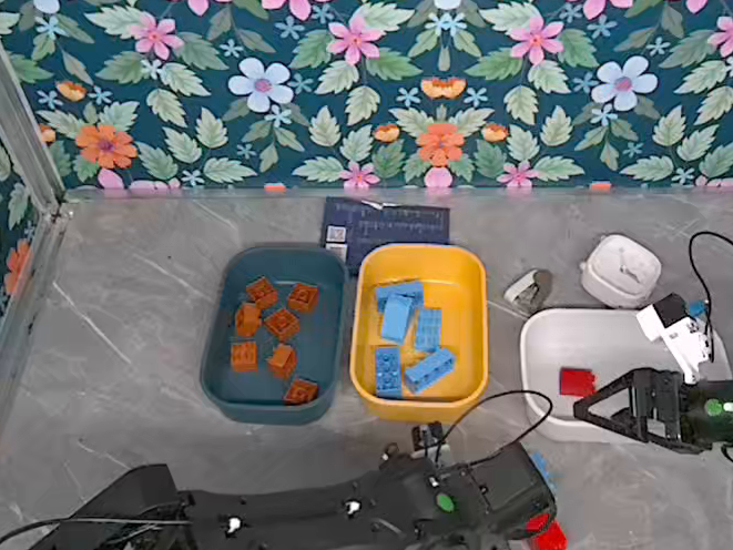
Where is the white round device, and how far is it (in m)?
(620, 272), 1.086 m
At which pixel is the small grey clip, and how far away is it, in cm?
(529, 293), 108.5 cm
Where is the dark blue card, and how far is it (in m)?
(353, 226), 1.163 m
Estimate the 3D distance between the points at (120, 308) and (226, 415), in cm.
24.0
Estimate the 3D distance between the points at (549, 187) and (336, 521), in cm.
81.2
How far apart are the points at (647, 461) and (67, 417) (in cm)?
69.5
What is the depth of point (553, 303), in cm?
109.1
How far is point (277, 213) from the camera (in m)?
1.207
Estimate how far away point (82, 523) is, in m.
0.479
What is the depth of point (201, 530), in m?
0.475
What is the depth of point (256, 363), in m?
1.010
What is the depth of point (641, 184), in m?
1.258
